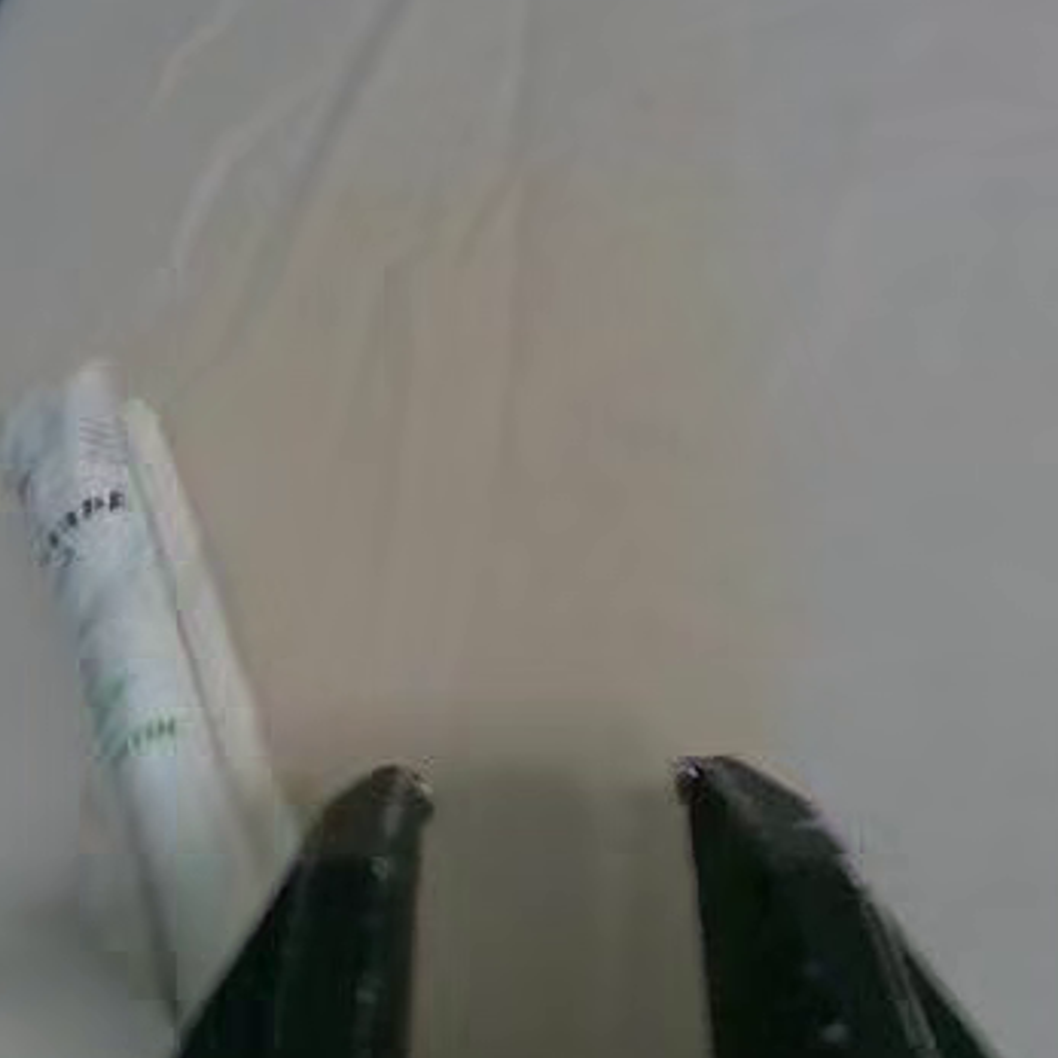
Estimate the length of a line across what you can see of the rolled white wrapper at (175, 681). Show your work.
Physical span ~ 1.8 cm
Endpoints: (89, 709), (240, 662)
Span in the image = sqrt((240 - 89)**2 + (709 - 662)**2) = 158 px
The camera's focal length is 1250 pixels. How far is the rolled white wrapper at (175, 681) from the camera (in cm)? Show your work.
Distance = focal length * physical span / span in the image = 1250 * 1.8 / 158 = 14.2 cm
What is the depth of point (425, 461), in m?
0.155
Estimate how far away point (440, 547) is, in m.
0.147
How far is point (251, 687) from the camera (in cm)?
14.6
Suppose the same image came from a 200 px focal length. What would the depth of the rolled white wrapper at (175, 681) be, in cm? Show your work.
Distance = focal length * physical span / span in the image = 200 * 1.8 / 158 = 2.3 cm
